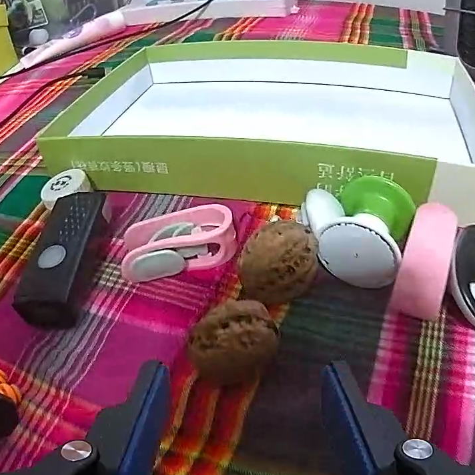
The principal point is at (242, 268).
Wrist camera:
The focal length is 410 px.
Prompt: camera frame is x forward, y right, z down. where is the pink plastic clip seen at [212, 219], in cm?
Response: (17.6, -1.2, -2.1)

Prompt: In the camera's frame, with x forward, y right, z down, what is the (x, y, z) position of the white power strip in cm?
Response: (43.0, 2.9, -32.6)

